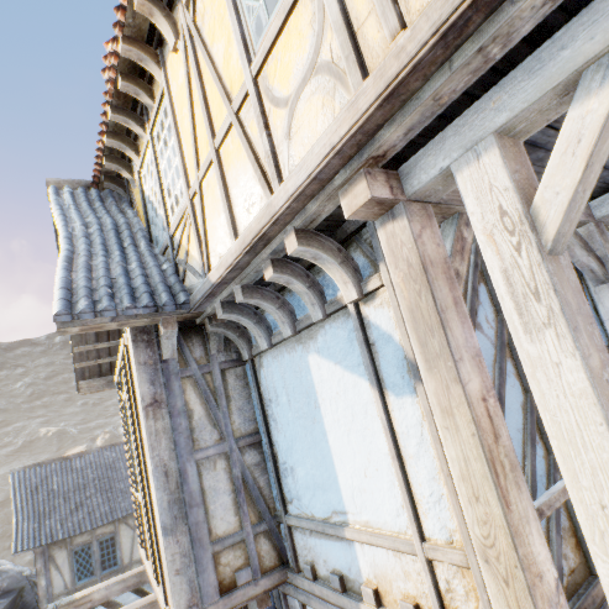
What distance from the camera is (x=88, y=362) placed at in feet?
25.4

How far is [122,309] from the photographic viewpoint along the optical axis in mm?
3950

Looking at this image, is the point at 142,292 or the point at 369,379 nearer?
the point at 369,379

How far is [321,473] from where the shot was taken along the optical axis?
3.57 meters

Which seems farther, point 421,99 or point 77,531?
point 77,531

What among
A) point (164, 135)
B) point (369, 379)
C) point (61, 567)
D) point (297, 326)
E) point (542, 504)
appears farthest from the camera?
point (61, 567)

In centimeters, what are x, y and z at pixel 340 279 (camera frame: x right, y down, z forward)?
(27, -18, 291)

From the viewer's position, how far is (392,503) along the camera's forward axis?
2826 mm

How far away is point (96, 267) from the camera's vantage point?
4558 mm

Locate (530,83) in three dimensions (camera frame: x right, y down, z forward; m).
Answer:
(0.97, -0.95, 1.65)

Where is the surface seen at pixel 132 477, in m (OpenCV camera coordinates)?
(-2.75, 2.79, 6.51)

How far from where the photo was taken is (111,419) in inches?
3060

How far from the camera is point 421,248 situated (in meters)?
2.22

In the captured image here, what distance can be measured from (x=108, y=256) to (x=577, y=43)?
15.8 feet

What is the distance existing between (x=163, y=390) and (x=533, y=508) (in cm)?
359

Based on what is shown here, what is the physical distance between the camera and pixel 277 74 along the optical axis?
8.40ft

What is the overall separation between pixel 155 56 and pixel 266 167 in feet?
9.09

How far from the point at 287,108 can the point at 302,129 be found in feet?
0.76

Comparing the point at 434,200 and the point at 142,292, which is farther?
the point at 142,292

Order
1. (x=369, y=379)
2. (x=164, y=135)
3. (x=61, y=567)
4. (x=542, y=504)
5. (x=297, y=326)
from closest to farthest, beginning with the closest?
(x=542, y=504) < (x=369, y=379) < (x=297, y=326) < (x=164, y=135) < (x=61, y=567)

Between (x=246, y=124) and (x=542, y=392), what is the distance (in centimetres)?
261

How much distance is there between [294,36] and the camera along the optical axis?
7.76 feet

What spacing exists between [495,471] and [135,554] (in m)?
19.9
